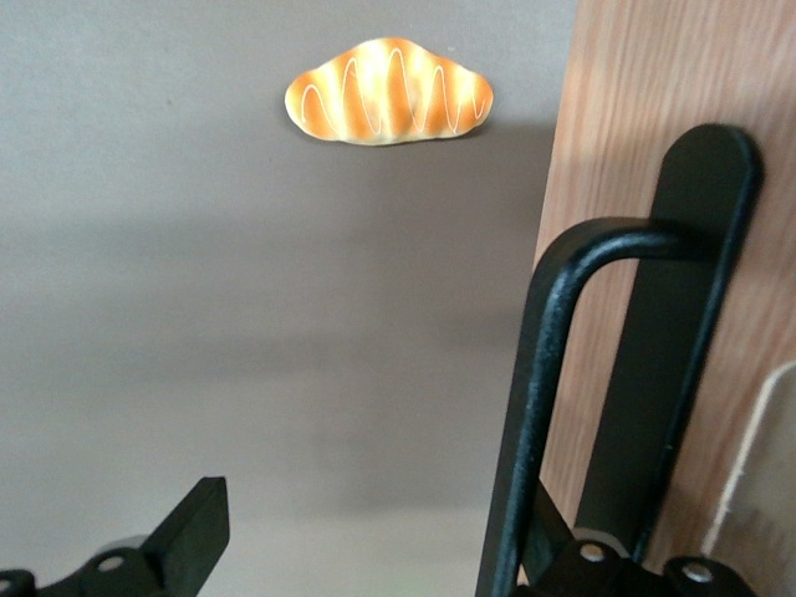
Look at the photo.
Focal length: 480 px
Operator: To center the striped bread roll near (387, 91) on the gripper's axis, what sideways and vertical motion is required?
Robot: 0.004 meters right / 0.160 meters up
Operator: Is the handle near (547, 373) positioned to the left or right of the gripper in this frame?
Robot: right
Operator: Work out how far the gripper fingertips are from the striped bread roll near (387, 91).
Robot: roughly 0.228 meters
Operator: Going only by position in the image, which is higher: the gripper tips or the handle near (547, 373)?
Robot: the handle near (547, 373)
